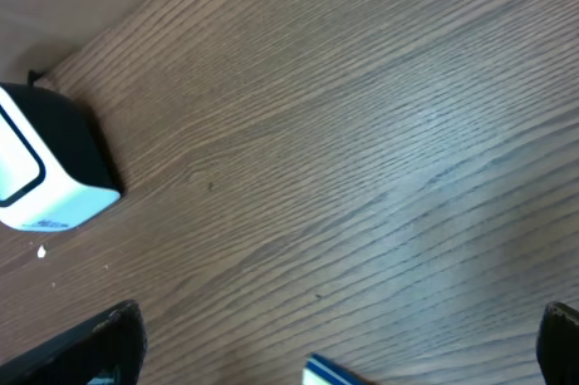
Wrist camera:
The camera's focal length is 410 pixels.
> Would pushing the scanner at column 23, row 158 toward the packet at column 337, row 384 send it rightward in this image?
yes
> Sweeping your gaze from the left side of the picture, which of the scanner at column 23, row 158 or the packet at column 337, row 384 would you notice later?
the packet
